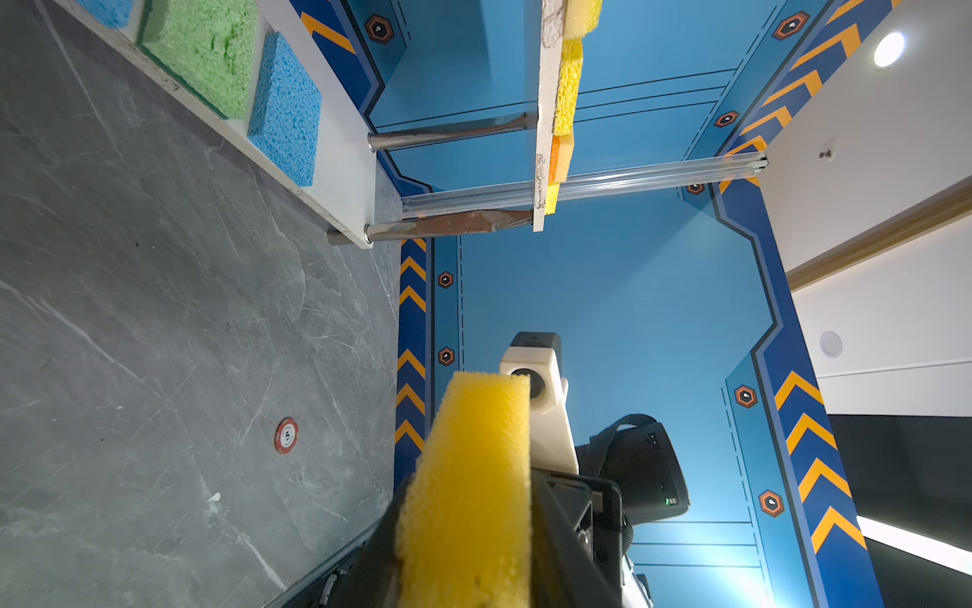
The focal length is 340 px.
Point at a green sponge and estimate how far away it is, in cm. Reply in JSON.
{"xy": [197, 34], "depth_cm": 25.1}
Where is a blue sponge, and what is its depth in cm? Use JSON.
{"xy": [285, 119], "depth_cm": 34.8}
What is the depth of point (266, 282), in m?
0.418
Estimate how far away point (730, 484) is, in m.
0.707
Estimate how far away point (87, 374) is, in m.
0.242
